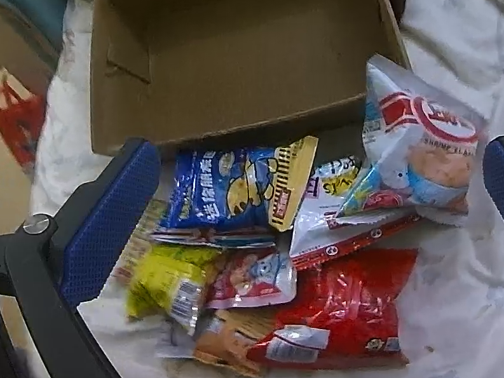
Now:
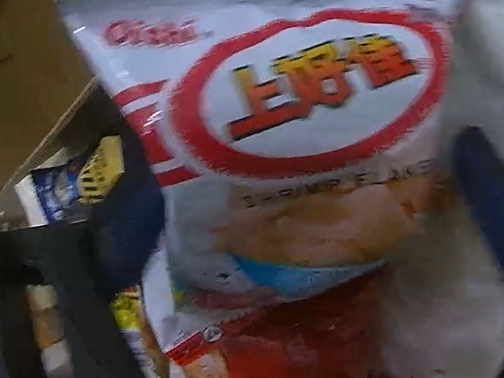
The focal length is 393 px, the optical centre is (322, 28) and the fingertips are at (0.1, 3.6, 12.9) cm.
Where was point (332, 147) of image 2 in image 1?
[452, 134]
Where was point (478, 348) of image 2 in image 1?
[463, 324]
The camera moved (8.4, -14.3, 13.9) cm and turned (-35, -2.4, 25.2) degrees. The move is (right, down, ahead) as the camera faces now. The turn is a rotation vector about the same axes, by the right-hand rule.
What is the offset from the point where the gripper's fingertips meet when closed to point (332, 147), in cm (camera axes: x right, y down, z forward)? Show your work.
In image 1: (452, 134)
Lens distortion: noticeable, but triangulation still works here
Corrected for the turn = (452, 134) rotated by (35, 2.4, -25.2) degrees = (460, -185)
Parallax in y = -185 - 147 = -332 px
Pixels from centre = -185 - 28 = -213 px
Depth = (focal length × move down - pixels from centre × move ahead) / parallax = (393 × (-14.3) - (-213) × 13.9) / (-332) = (-5619.9 - (-2960.7)) / (-332) = -2659.2 / (-332) = 8.0 cm
Right of the camera = (x - centre x) × depth / focal length = (332 - 322) × 8.0 / 393 = 0.2 cm
Down from the camera = (y - centre y) × depth / focal length = (147 - 28) × 8.0 / 393 = 2.4 cm
From the fingertips = (right, down, depth) - fingertips = (0.2, 2.4, 8.0) - (0.1, 3.6, 12.9) = (0.1, -1.2, -4.9) cm
Is that point where the fingertips would close? no
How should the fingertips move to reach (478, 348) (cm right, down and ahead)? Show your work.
In image 1: (463, 324)
Lens distortion: too large to triangulate
Depth by eye ≈ 11.9 cm
Right of the camera ≈ 6.9 cm
Down from the camera ≈ 14.1 cm
From the fingertips = (right, down, depth) - fingertips = (6.9, 14.1, 11.9) - (0.1, 3.6, 12.9) = (6.8, 10.5, -1.0) cm
Is that point where the fingertips would close? no
